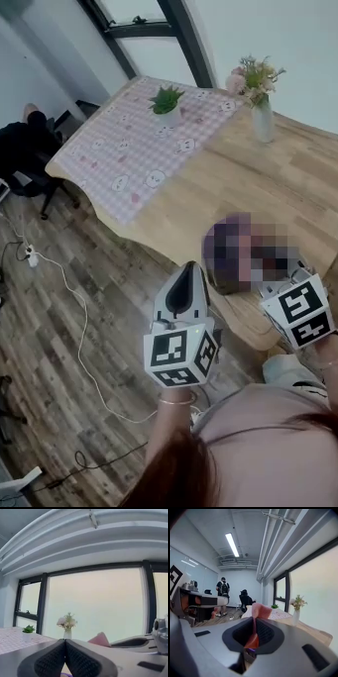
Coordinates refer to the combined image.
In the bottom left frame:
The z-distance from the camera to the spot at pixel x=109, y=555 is 3.4ft.
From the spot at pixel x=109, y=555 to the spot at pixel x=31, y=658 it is 3.9ft.
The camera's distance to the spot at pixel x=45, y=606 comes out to 4.7ft.
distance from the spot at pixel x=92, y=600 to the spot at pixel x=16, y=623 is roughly 6.4ft
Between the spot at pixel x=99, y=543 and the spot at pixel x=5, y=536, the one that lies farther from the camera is the spot at pixel x=5, y=536.
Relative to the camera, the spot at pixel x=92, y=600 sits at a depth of 4.0ft.
